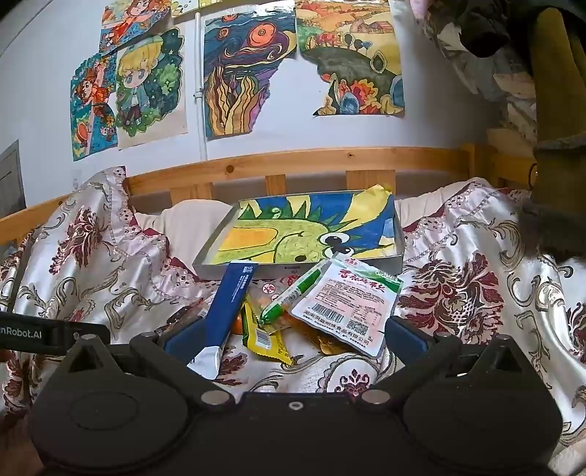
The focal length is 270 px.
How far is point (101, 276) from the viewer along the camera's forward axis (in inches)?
16.00

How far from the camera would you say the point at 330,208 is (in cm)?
59.1

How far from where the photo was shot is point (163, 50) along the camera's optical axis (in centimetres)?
56.7

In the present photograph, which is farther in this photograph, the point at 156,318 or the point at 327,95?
the point at 327,95

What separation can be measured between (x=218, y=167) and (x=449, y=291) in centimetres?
56.2

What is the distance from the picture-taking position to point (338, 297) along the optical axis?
0.964 feet

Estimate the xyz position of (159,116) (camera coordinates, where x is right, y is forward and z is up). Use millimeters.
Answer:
(-393, 641, 388)

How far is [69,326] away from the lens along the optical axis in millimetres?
128

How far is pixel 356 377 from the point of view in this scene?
0.21m

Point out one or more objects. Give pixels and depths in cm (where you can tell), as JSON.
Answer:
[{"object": "shallow tray", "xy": [398, 258], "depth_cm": 37.4}, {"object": "yellow wrapper", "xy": [264, 336], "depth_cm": 28.1}, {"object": "white pouch", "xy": [348, 307], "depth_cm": 28.3}, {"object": "green stick pack", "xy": [293, 298]}, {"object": "patterned bedspread", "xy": [476, 278], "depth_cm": 27.7}]

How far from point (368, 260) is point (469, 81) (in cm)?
50.8

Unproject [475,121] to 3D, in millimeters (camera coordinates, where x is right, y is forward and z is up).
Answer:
(490, 568, 360)

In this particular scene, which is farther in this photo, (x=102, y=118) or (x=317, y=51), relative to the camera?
(x=102, y=118)

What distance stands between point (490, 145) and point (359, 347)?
2.049 ft

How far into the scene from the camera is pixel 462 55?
38.5 cm

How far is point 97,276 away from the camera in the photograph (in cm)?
40.2

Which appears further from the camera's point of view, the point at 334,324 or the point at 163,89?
the point at 163,89

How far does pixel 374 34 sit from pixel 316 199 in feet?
1.58
